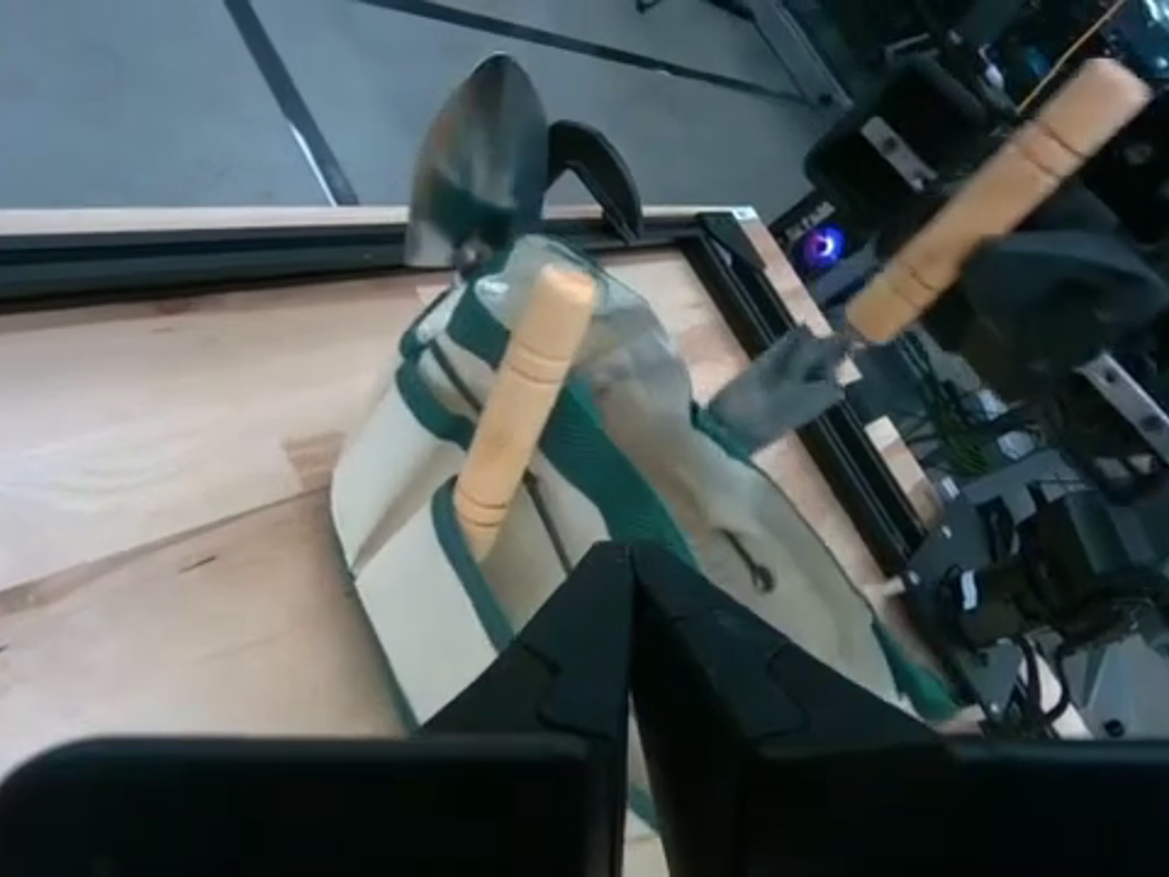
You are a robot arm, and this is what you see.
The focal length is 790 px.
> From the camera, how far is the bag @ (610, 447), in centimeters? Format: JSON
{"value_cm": 21.1}
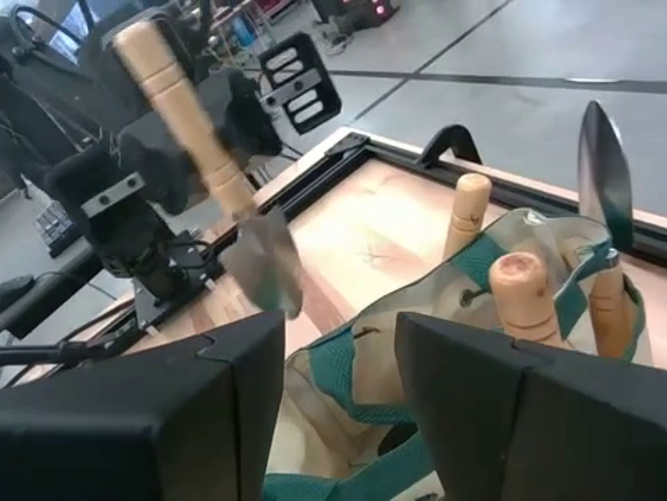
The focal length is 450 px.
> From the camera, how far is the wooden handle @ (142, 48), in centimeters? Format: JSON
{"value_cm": 19.8}
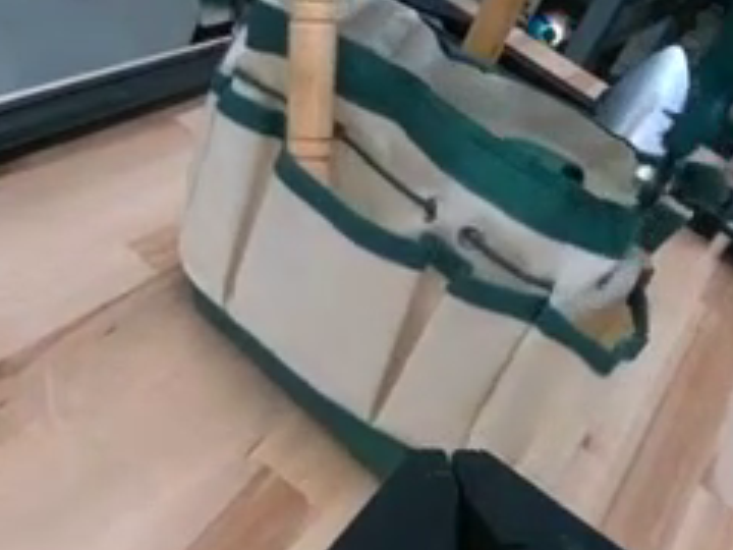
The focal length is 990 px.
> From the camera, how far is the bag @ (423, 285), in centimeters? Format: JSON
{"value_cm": 39.0}
